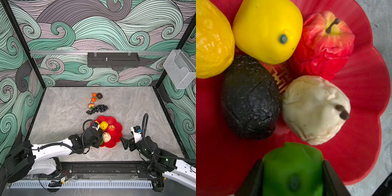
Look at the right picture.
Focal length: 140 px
Along the gripper's own axes, the dark avocado at (250, 97) is offset from the fingertips by 1.2 inches to the left, 1.2 inches up and 1.3 inches forward.
The remaining forward travel before the fingers are even with the lemon at (267, 25) is 2.2 inches.
The gap from the gripper tips to the red apple at (326, 45) is around 4.0 inches.
The green lime at (292, 172) lies roughly 0.7 inches from the fingertips.
Relative to where the gripper currently aims, the cream pear at (315, 110) lies 0.8 inches to the right and 1.1 inches up.
To line the gripper up with the lemon at (267, 25), it should move 0.7 inches to the left and 3.2 inches up.
The remaining forward travel before the fingers are even with the cream pear at (315, 110) is 0.8 inches.
